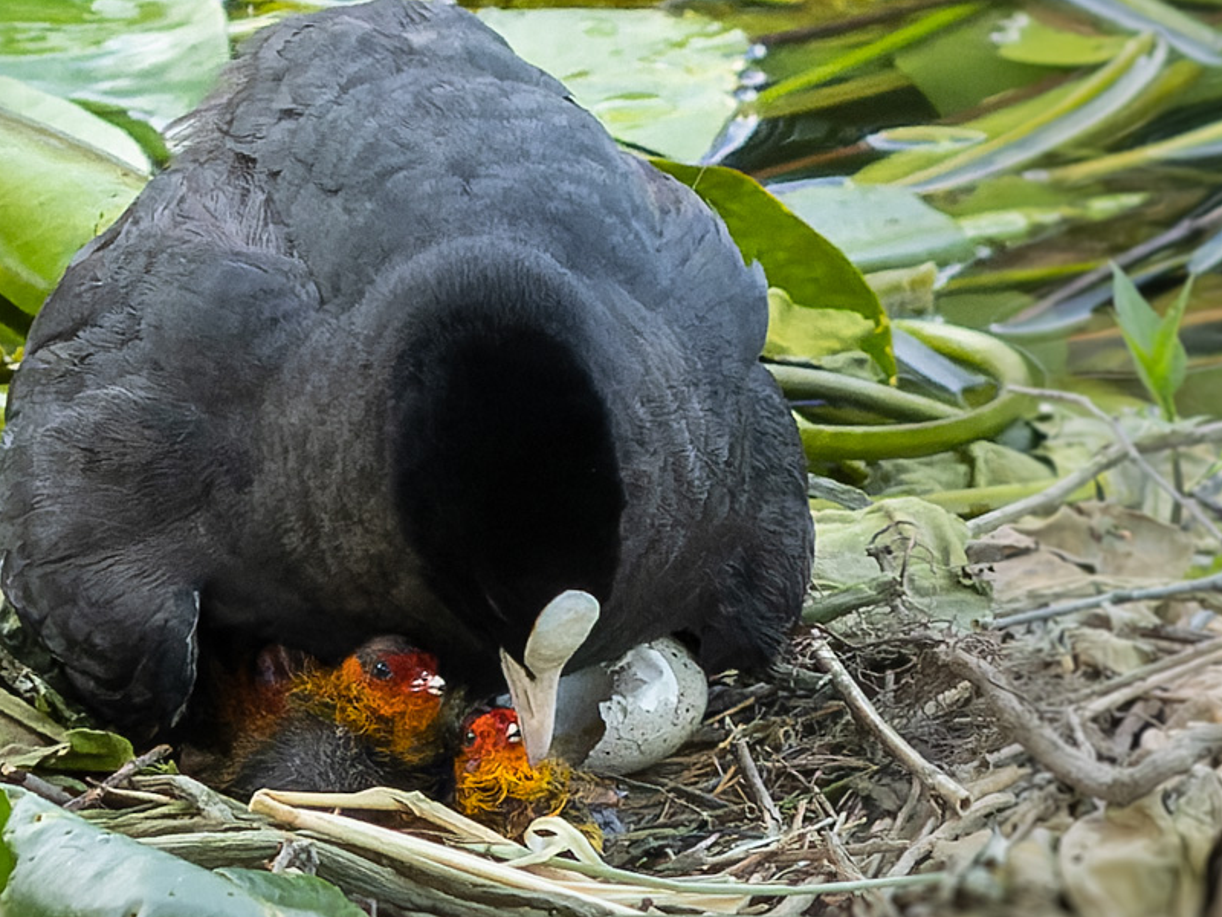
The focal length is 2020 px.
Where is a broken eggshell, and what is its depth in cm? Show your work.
Location: (630, 708)
Edge pixels: (555, 751), (701, 671)
Size in pixels = sqrt((701 - 555)**2 + (751 - 671)**2) = 166 px
Physical size ~ 4.6 cm
Depth = focal length * physical size / size in pixels = 2020 * 4.6 / 166 = 56.0 cm
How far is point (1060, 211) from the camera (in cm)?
54.1
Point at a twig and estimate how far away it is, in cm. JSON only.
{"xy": [1179, 440], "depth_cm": 56.1}
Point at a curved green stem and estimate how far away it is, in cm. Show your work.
Location: (934, 431)
Edge pixels: (811, 459), (1024, 359)
Size in pixels = sqrt((1024 - 811)**2 + (459 - 359)**2) = 235 px
Physical size ~ 7.5 cm
Depth = focal length * physical size / size in pixels = 2020 * 7.5 / 235 = 64.5 cm
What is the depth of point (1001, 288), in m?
0.554
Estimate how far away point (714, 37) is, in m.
0.516
